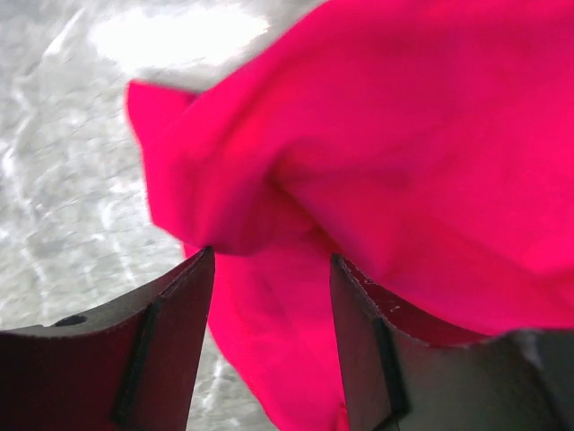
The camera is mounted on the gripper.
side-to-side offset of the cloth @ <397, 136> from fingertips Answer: right 5 cm
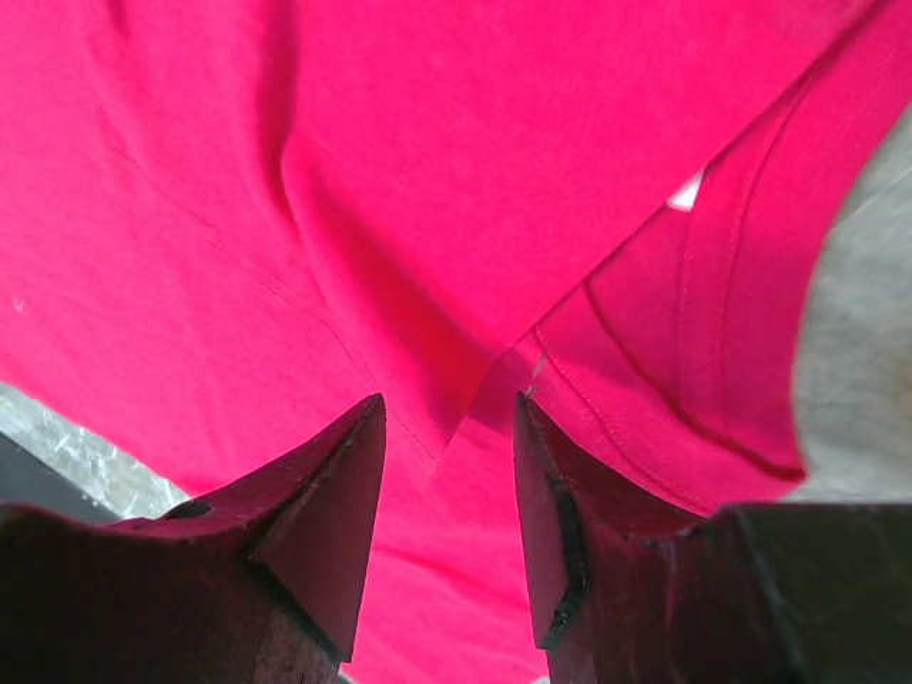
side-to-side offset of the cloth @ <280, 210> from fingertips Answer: left 6 cm
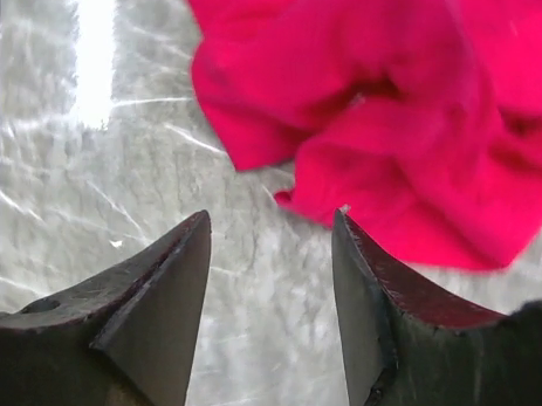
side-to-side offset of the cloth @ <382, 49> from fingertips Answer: right 5 cm
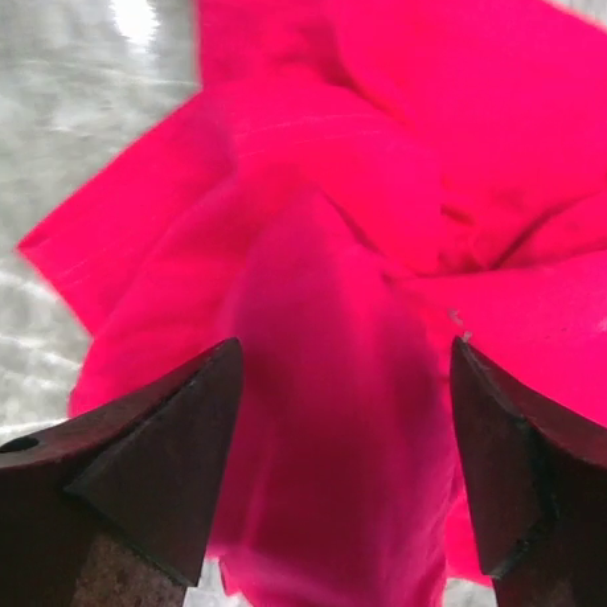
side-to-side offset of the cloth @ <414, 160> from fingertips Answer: right 2 cm
